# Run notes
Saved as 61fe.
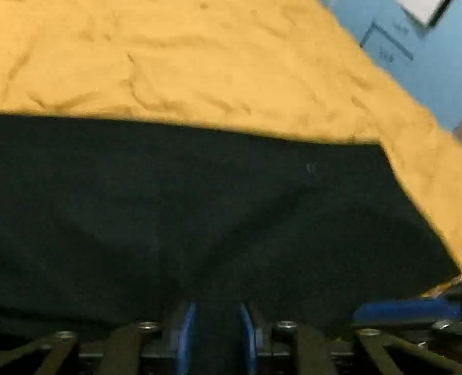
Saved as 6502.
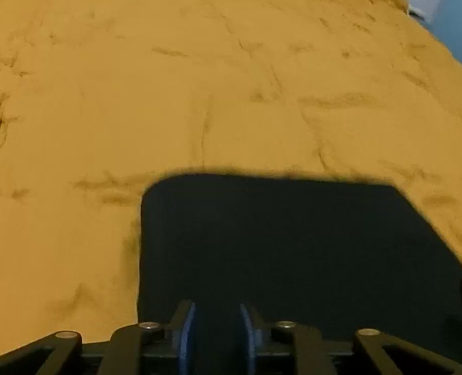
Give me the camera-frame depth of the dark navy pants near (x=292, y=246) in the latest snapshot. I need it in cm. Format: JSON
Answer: {"answer_cm": 22.7}
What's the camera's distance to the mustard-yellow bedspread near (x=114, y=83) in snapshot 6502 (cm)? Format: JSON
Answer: {"answer_cm": 41.5}
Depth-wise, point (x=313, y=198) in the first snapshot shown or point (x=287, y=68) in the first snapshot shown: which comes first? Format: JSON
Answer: {"answer": "point (x=313, y=198) in the first snapshot shown"}
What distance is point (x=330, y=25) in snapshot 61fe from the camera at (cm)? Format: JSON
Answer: {"answer_cm": 91.0}
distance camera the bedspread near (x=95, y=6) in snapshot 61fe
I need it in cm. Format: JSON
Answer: {"answer_cm": 47.6}
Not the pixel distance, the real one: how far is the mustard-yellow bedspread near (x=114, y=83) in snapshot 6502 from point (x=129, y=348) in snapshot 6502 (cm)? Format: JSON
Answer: {"answer_cm": 38.2}
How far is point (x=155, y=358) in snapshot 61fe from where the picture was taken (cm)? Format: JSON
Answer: {"answer_cm": 9.1}
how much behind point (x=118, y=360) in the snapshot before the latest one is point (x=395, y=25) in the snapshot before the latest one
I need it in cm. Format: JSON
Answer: {"answer_cm": 159.3}
